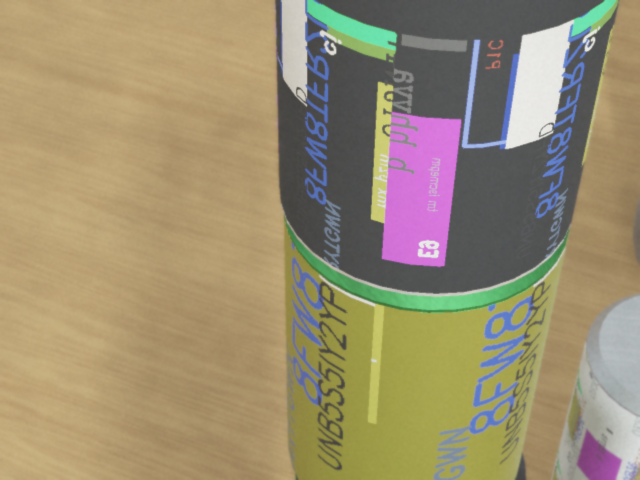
From the lens, pixel (579, 478) is about 19 inches away.
Measured from the camera, pixel (79, 64) is 30 inches away.
The camera sees pixel (625, 241) at a depth of 26 inches.
The estimated depth of pixel (309, 78) from the camera is 10 inches.
The distance between the lens and pixel (408, 6) is 9 inches.
Pixel (79, 64) and pixel (408, 6) sit about 23 inches from each other.
